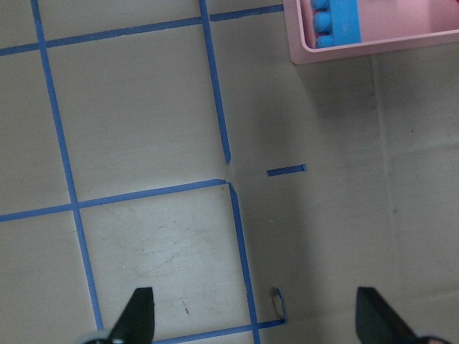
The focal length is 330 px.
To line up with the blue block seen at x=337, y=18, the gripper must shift right.
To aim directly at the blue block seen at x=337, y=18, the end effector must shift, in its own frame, up.
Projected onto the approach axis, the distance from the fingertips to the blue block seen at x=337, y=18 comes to 12.9 in.
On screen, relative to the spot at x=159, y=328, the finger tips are higher.
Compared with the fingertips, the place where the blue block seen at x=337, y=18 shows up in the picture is higher.
